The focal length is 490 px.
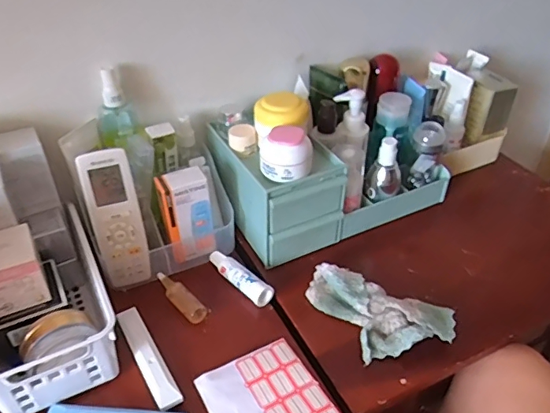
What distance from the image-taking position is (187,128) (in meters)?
0.616

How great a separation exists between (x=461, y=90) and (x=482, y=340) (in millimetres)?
367

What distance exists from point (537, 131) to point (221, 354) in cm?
94.7

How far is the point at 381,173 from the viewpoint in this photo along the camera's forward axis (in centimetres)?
63.5

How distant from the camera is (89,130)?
0.579 metres

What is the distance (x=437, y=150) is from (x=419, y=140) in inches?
1.07

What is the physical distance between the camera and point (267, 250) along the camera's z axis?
1.908ft

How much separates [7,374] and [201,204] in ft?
0.834

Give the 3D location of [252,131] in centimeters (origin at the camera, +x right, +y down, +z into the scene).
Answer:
(-2.7, -9.1, 59.6)

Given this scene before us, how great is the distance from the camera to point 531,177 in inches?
29.12

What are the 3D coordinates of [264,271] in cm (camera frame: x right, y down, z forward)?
(-1.3, 7.9, 60.2)

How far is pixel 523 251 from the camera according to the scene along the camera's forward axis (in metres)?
0.789

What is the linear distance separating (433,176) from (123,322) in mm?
442

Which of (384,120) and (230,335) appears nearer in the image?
(230,335)

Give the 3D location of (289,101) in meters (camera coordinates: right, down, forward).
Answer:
(0.017, -0.124, 0.583)

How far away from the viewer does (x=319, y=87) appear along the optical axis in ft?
2.208

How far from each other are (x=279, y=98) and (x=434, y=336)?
0.316m

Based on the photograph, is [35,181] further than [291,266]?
No

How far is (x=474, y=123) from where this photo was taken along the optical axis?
0.745 metres

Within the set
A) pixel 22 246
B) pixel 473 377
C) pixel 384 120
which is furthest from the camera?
pixel 384 120

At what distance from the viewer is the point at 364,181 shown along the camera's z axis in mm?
639

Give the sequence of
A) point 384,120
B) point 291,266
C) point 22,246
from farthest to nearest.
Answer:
point 384,120 → point 291,266 → point 22,246

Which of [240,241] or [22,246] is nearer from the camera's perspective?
[22,246]
